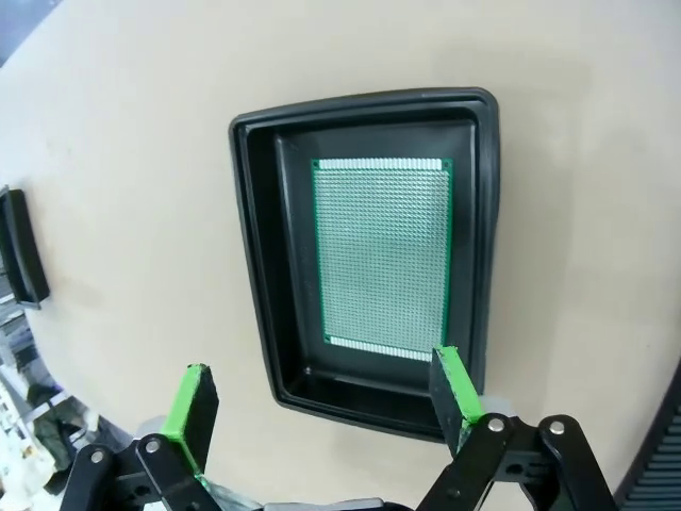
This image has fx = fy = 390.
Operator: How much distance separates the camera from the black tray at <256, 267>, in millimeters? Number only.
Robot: 222
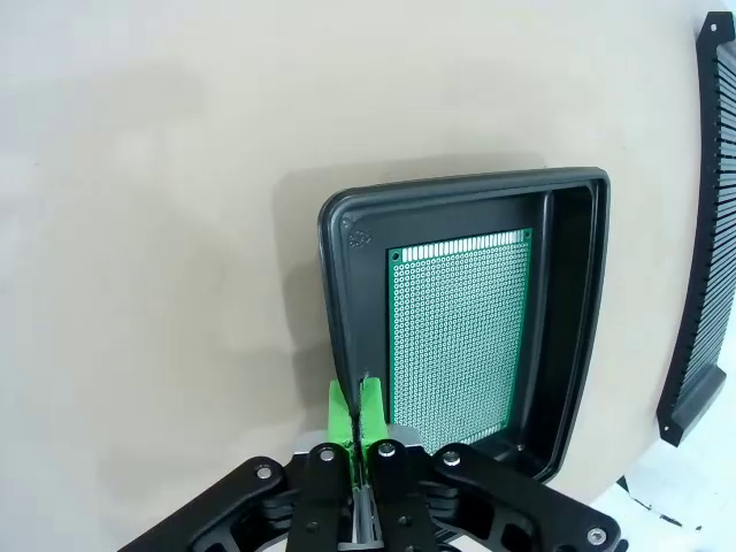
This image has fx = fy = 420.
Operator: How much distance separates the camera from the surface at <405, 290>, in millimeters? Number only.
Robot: 153
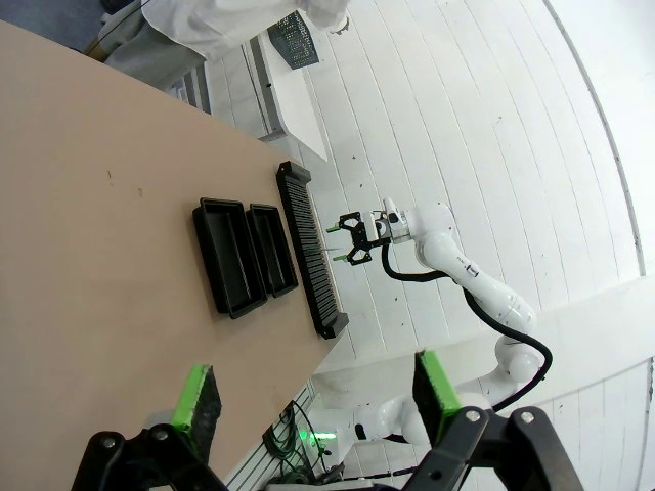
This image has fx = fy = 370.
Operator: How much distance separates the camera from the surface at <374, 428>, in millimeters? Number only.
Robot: 982
